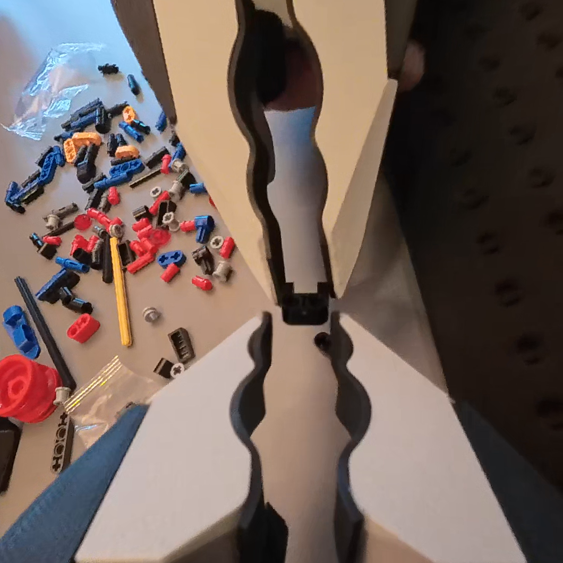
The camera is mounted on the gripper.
Query: Farther one, the small black connector near (302, 309) or the red wheel hub near (18, 389)? Answer in JSON.
Result: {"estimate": "red wheel hub"}
Query: Give me the depth of the yellow axle near (121, 290). Give it in centimeters. Answer in JSON.
Result: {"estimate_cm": 23.4}
Query: Work out how far the spot at pixel (408, 273) is from the yellow axle near (121, 290). Give it in centimeters. Answer in JSON.
Result: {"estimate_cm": 14.7}
Query: Which object has the greater depth, the spot at pixel (512, 547) or the spot at pixel (408, 273)? Answer in JSON.
Result: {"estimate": "spot at pixel (408, 273)"}
Query: Next, the distance between the small black connector near (302, 309) and the spot at pixel (178, 106). Give it in centimeters. Answer in JSON.
Result: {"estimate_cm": 7.2}
Query: I'm wondering how far the red wheel hub near (18, 389) is from the spot at pixel (493, 470). Give it in centimeters. Answer in JSON.
Result: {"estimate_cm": 22.3}
Query: If I'm looking through this camera, how far away is the spot at pixel (396, 526) (centimeters)? Answer in JSON.
Result: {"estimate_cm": 6.1}
Query: please estimate depth for the spot at pixel (337, 113)
Give it in centimeters. Answer in JSON.
Result: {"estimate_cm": 13.4}
